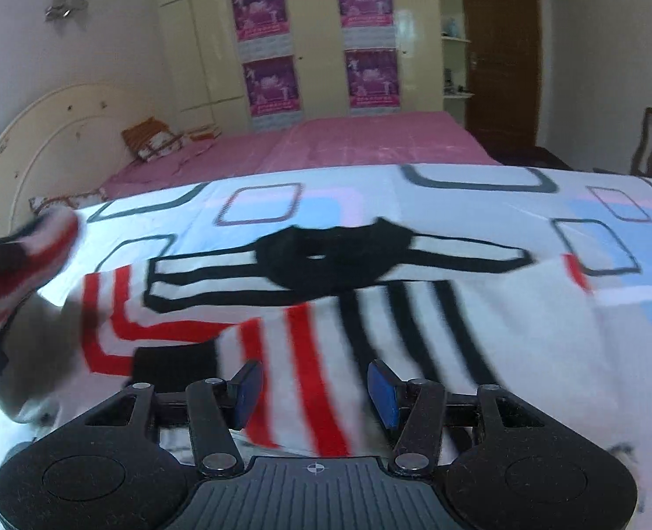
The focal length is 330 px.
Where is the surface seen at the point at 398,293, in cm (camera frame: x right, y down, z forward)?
(5.4, 2.1, 23.9)

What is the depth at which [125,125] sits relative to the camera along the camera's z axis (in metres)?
1.545

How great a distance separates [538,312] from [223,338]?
0.241 m

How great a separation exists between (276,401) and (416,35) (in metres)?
2.519

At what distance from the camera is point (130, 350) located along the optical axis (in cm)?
22.5

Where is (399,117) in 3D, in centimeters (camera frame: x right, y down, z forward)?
(41.3, -82.7, 166.7)

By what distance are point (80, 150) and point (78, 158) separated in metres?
0.042

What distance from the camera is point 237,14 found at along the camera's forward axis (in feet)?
5.833

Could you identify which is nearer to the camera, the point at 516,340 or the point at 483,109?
the point at 516,340

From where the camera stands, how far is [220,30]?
1.848m

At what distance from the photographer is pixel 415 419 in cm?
7.1

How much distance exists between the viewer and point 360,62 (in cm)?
202.1

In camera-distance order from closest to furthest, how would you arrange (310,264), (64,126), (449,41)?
(310,264) < (64,126) < (449,41)

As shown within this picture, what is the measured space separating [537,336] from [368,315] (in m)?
0.130

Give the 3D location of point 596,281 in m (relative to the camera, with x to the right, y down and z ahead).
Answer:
(0.268, 0.010, 0.241)

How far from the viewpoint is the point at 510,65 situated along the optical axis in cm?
222.6

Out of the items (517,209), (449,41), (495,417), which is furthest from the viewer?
(449,41)

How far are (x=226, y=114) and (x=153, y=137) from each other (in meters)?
0.763

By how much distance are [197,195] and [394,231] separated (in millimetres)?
317

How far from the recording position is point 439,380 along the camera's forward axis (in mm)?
186

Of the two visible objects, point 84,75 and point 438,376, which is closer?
point 438,376

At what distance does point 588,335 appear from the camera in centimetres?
18.4
